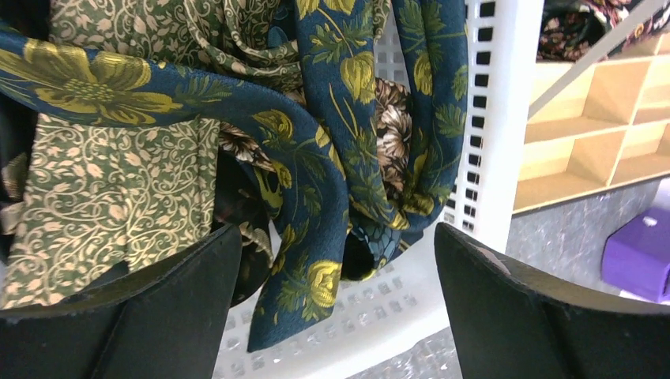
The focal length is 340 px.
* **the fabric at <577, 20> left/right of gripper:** Right.
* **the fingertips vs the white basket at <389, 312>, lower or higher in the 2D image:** Higher.
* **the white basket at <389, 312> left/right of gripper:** Right.
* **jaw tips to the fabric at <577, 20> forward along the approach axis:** 0.132 m.
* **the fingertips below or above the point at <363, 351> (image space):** Above.
